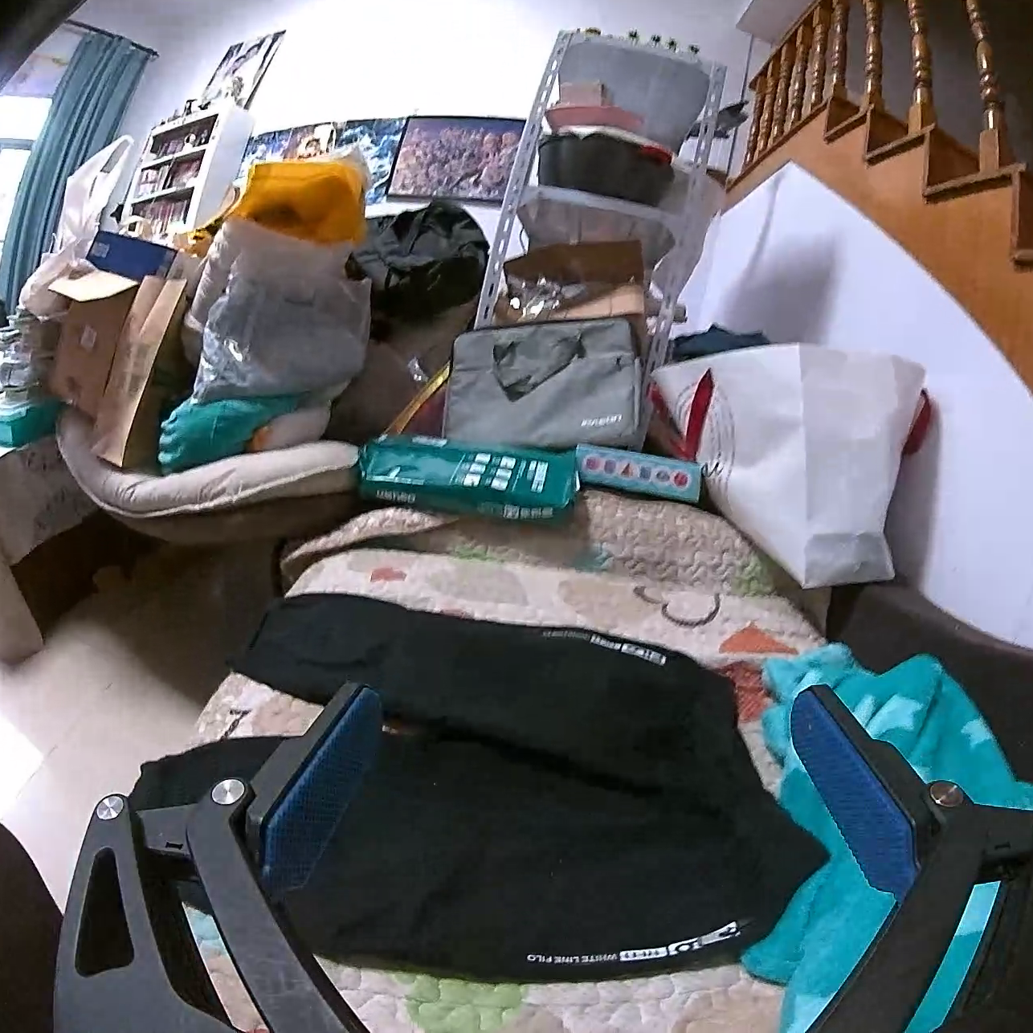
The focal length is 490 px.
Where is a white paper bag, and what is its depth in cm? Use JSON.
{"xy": [802, 429], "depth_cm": 61.4}
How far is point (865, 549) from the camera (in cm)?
60.2
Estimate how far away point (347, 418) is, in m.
0.86
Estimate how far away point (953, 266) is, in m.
0.58
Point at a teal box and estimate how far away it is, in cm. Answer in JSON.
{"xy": [618, 469], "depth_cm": 79.4}
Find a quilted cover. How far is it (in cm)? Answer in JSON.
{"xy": [614, 570], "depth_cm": 71.6}
